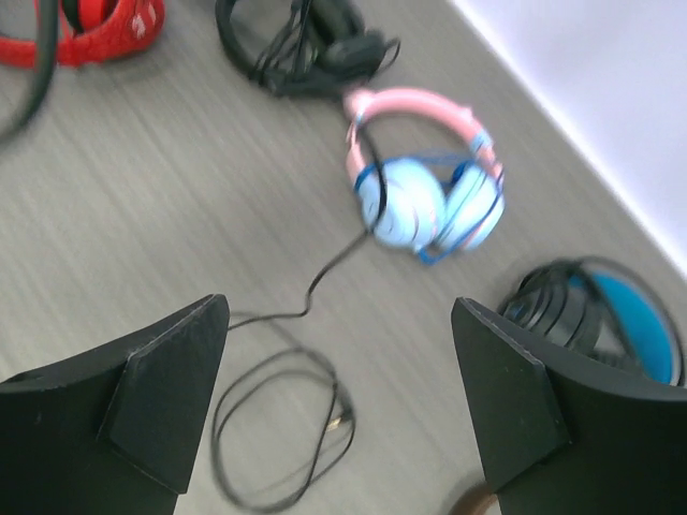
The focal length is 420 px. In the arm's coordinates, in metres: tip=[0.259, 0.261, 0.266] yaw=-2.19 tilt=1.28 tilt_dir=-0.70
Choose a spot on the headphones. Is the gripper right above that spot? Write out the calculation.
Headphones: at (423, 217)
Spot straight below the gripper: (269, 381)
Error right in the image: about 0.126 m
Error up in the image: about 0.144 m
Image right, in the arm's axes = (cos(yaw), sin(yaw)) = (cos(-2.19), sin(-2.19)) = (-0.580, -0.814)
Image up, in the arm's axes = (-sin(yaw), cos(yaw)) = (0.814, -0.580)
Move = error right * image right + error up * image up = 0.126 * (-0.580, -0.814) + 0.144 * (0.814, -0.580) = (0.044, -0.186) m
Goal = tip + move = (0.259, 0.261) + (0.044, -0.186) = (0.303, 0.075) m
Length of the move = sqrt(0.044^2 + (-0.186)^2) = 0.191 m
Lined up (within 0.02 m)? 0.191 >= 0.02, so no
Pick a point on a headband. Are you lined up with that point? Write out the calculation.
Headband: at (363, 104)
Spot straight below the gripper: (269, 381)
Error right in the image: about 0.079 m
Error up in the image: about 0.294 m
Image right, in the arm's axes = (cos(yaw), sin(yaw)) = (cos(-2.19), sin(-2.19)) = (-0.580, -0.814)
Image up, in the arm's axes = (-sin(yaw), cos(yaw)) = (0.814, -0.580)
Move = error right * image right + error up * image up = 0.079 * (-0.580, -0.814) + 0.294 * (0.814, -0.580) = (0.193, -0.235) m
Goal = tip + move = (0.259, 0.261) + (0.193, -0.235) = (0.452, 0.026) m
Length of the move = sqrt(0.193^2 + (-0.235)^2) = 0.304 m
Lined up (within 0.02 m)? 0.304 >= 0.02, so no
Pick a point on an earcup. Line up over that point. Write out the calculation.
Earcup: at (476, 204)
Spot straight below the gripper: (269, 381)
Error right in the image: about 0.179 m
Error up in the image: about 0.162 m
Image right, in the arm's axes = (cos(yaw), sin(yaw)) = (cos(-2.19), sin(-2.19)) = (-0.580, -0.814)
Image up, in the arm's axes = (-sin(yaw), cos(yaw)) = (0.814, -0.580)
Move = error right * image right + error up * image up = 0.179 * (-0.580, -0.814) + 0.162 * (0.814, -0.580) = (0.028, -0.240) m
Goal = tip + move = (0.259, 0.261) + (0.028, -0.240) = (0.287, 0.021) m
Length of the move = sqrt(0.028^2 + (-0.240)^2) = 0.242 m
Lined up before the move (within 0.02 m)? 0.242 >= 0.02, so no
